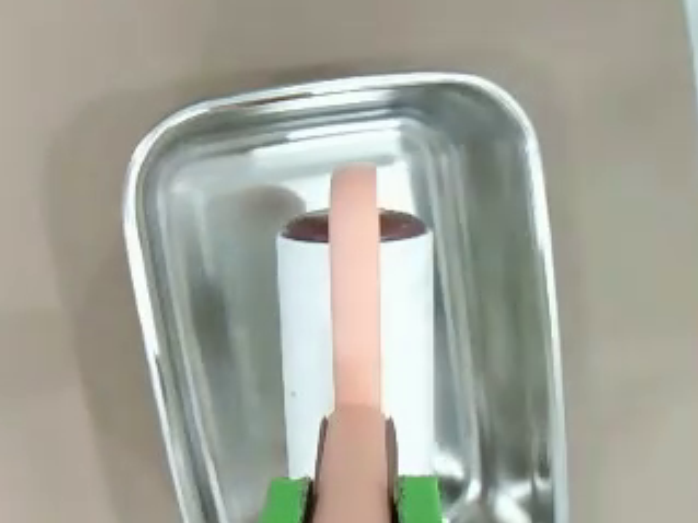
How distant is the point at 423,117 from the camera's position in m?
0.278

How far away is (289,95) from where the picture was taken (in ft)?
0.726

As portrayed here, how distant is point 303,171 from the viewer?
27.9 centimetres

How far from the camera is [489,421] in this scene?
0.983 ft

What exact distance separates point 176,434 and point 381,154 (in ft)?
0.407

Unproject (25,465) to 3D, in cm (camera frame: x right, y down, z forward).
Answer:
(-11.7, 7.2, 26.4)

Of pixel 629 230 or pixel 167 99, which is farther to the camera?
pixel 629 230

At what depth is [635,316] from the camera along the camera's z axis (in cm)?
32.7

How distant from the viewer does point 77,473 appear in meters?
0.270

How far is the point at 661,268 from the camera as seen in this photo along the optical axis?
0.328 m

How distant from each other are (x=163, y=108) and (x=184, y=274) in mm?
58

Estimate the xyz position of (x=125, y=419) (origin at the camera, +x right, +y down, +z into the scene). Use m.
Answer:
(-0.080, 0.056, 0.273)

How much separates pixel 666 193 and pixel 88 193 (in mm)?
234

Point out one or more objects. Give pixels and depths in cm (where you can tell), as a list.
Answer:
- pan [515, 327]: 27.0 cm
- roll [307, 335]

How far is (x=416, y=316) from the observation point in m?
0.207

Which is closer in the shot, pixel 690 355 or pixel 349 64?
pixel 349 64

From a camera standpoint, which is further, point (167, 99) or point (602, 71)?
point (602, 71)

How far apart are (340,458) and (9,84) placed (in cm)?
18.2
